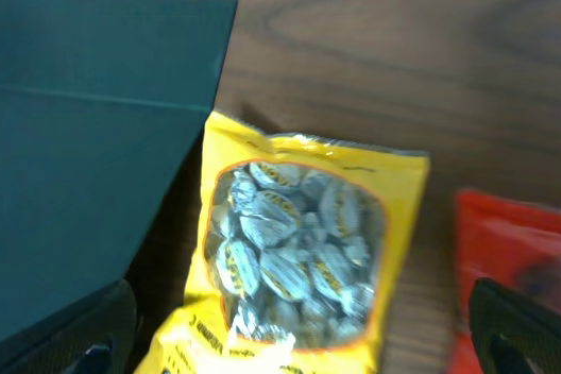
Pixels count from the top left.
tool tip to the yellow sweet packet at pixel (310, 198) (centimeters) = 6.7
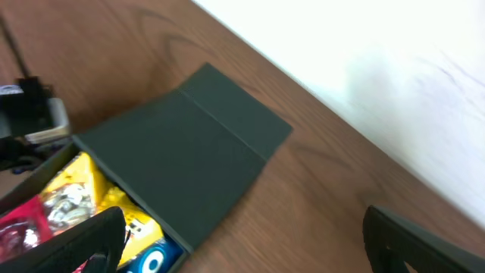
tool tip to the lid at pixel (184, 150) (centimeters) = 27.1
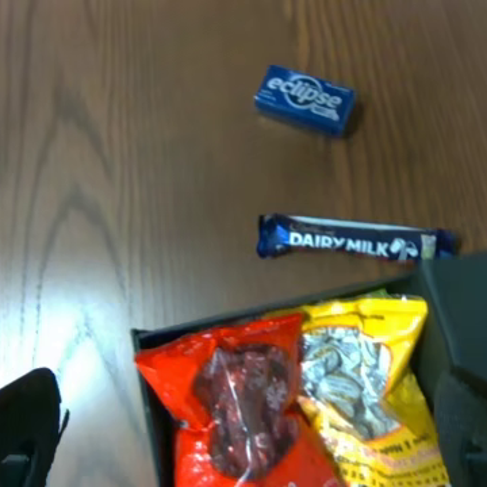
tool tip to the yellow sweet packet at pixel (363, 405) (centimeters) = 20.9
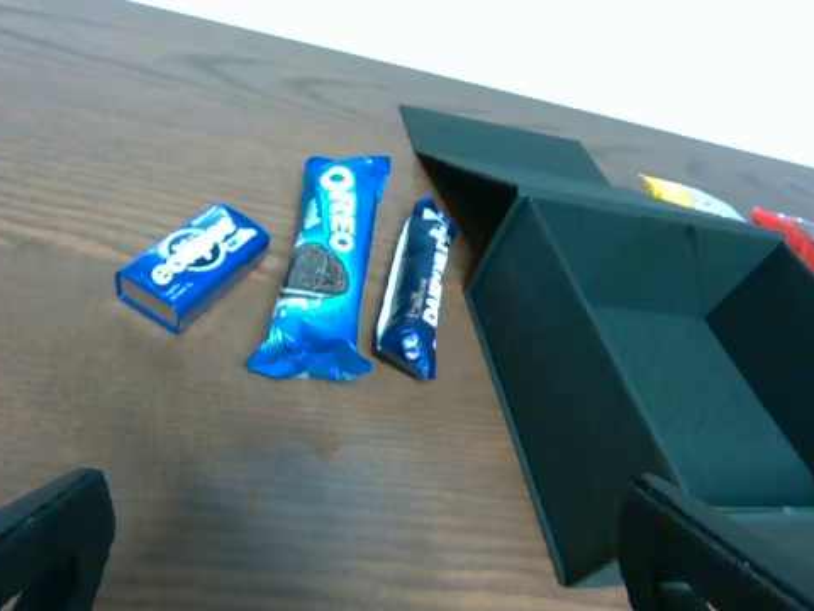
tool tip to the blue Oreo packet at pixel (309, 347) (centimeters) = 16.0
